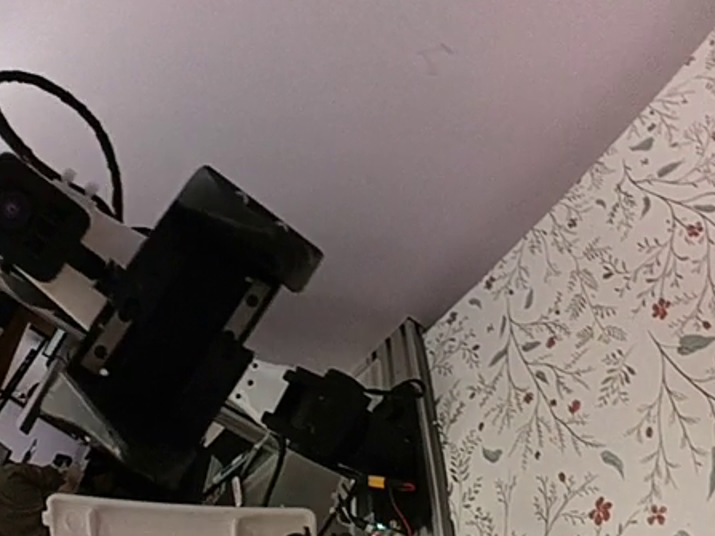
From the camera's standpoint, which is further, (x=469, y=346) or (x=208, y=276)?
(x=469, y=346)

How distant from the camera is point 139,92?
58.1 centimetres

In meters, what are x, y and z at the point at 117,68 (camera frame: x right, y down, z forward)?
(-0.276, -0.235, 0.565)

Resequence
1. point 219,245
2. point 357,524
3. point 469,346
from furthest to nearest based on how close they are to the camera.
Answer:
point 469,346, point 357,524, point 219,245

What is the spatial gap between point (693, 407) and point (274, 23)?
0.533 metres

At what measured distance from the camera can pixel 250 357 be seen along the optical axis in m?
0.234

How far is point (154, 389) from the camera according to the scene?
22.8 centimetres

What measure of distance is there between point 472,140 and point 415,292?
0.701 feet

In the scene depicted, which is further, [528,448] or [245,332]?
[528,448]

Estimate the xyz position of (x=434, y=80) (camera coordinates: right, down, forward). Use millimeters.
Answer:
(88, -208, 585)

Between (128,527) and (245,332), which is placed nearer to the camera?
(128,527)

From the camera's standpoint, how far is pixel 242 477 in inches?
34.23

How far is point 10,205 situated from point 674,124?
1.850ft

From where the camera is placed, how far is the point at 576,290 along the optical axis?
491 mm

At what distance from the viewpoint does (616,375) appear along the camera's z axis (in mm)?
393

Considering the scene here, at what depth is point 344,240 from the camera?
0.682 metres

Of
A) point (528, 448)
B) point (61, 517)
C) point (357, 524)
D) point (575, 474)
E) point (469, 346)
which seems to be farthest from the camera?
point (469, 346)

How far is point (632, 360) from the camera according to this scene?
0.387 metres

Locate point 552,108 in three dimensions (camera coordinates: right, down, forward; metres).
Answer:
(0.229, -0.185, 0.594)

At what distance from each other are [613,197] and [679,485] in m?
0.312

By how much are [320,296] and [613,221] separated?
384 mm

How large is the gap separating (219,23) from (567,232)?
43.8 cm

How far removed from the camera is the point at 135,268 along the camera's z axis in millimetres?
212
